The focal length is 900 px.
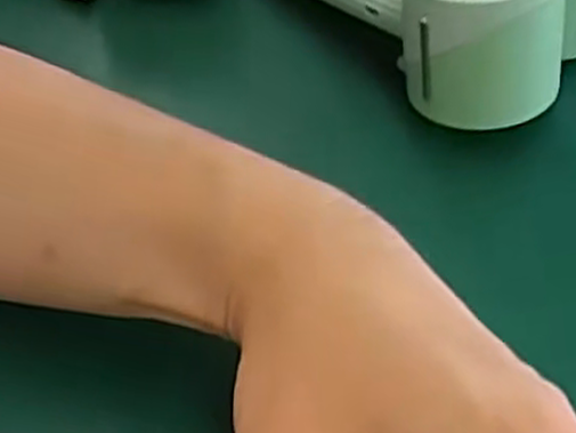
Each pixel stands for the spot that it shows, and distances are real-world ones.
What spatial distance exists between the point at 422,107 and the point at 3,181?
0.18m

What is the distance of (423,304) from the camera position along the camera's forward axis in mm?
215

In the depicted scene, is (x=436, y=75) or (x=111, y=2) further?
(x=111, y=2)

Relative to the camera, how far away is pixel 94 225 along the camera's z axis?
24.8 centimetres

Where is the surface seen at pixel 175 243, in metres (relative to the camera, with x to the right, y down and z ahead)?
(-0.030, 0.007, 0.238)

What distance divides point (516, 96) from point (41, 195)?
0.19 metres

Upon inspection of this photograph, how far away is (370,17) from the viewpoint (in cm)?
39.2

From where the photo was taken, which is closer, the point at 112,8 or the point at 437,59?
the point at 437,59

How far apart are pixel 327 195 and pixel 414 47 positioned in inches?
5.00

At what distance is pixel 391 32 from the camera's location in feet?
1.26

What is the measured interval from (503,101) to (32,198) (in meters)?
0.19

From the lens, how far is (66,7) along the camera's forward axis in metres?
0.45

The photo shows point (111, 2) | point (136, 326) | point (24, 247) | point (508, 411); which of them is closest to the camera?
point (508, 411)

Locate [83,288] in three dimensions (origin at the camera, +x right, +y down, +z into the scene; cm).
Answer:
(-6.0, 2.1, 26.4)

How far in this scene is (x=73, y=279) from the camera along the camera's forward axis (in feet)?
0.86

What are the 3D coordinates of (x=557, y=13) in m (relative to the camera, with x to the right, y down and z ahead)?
(0.101, -0.076, 0.336)

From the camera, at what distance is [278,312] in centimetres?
21.8

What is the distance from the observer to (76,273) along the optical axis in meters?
0.26

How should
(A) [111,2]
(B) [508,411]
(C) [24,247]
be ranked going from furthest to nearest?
(A) [111,2] > (C) [24,247] > (B) [508,411]

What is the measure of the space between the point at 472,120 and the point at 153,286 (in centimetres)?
16.7

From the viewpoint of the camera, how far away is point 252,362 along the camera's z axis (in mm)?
219

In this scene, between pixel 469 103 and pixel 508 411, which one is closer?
pixel 508 411

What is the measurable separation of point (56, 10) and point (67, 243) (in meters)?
0.23
